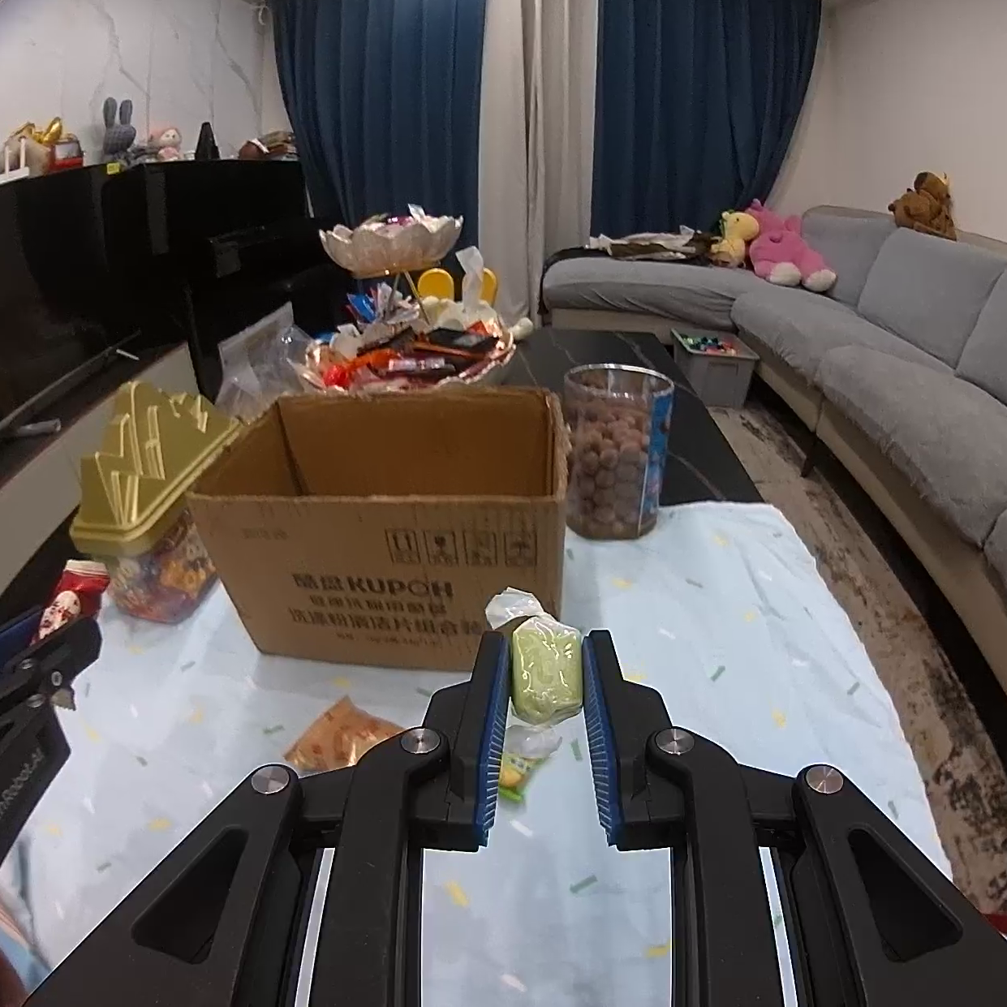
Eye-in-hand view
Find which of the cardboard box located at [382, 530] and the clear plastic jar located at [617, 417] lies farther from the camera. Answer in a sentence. Checking the cardboard box located at [382, 530] against the clear plastic jar located at [617, 417], the farther from the camera turns out to be the clear plastic jar.
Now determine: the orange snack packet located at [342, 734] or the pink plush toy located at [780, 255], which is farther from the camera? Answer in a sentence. Between the pink plush toy located at [780, 255] and the orange snack packet located at [342, 734], the one that lies farther from the camera is the pink plush toy.
